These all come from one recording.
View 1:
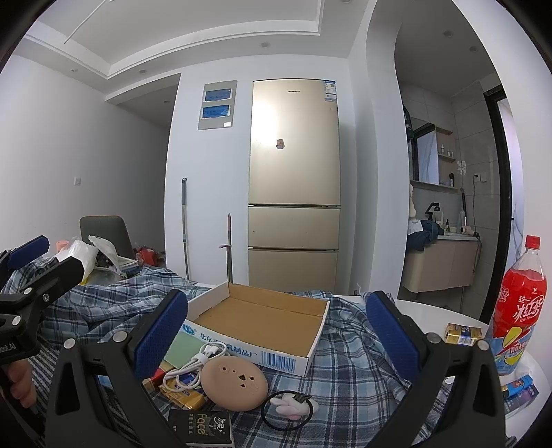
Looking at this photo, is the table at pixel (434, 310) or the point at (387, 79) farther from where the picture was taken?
the point at (387, 79)
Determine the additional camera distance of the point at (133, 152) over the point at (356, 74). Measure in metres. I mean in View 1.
about 1.22 metres
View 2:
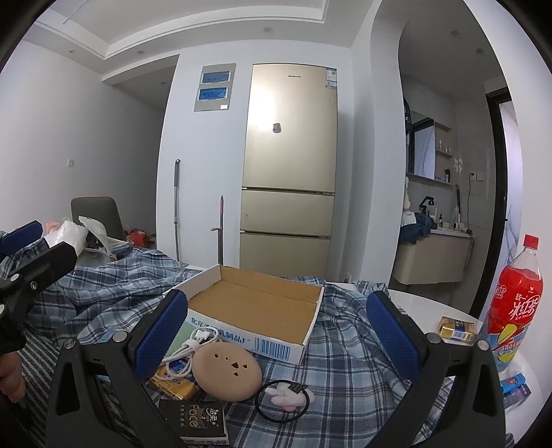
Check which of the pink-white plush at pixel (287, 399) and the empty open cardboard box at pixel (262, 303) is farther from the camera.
the empty open cardboard box
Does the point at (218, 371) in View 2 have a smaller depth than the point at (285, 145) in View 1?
yes
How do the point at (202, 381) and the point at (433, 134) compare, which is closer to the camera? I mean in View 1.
the point at (202, 381)
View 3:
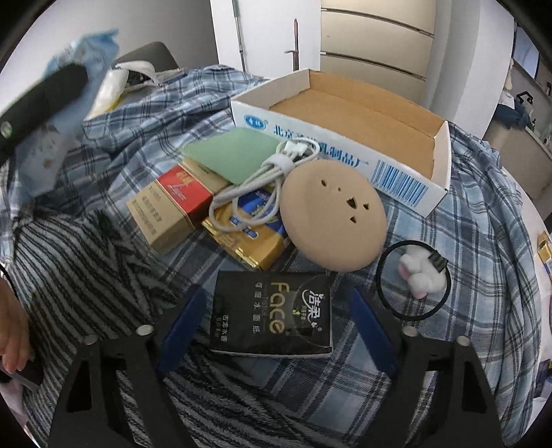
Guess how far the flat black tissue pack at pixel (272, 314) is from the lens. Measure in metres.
about 0.10 metres
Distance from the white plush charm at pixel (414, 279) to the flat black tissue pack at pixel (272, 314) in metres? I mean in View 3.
about 0.08 metres
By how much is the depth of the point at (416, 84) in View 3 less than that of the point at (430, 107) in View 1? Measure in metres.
0.78 metres
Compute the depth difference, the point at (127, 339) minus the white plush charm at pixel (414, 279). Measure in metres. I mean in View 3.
about -0.04 metres
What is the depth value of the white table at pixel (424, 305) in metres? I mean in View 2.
about 0.39 metres
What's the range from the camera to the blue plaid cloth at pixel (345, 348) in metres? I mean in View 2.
about 0.28 metres
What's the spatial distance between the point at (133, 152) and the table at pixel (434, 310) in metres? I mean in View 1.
about 3.63 metres
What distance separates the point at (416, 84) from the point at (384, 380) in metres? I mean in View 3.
about 1.13 metres
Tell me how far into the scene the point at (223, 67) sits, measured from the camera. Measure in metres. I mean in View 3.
about 0.35 metres
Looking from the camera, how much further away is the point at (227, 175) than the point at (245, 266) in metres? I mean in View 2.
about 0.42 metres
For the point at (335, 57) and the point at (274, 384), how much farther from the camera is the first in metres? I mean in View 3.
about 0.63 metres
